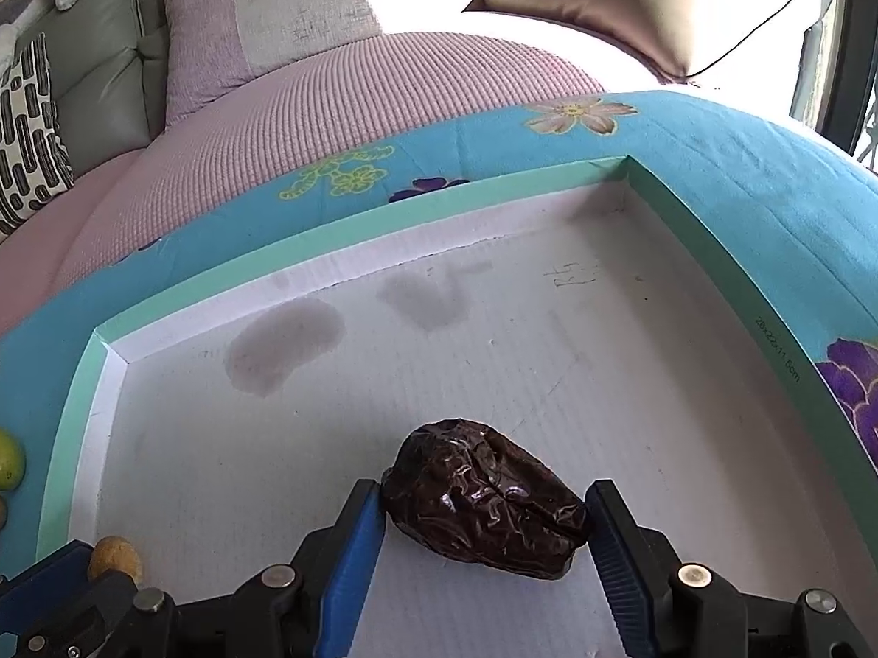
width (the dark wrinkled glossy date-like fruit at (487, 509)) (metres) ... 0.034
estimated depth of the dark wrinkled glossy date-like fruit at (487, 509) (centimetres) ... 10.6
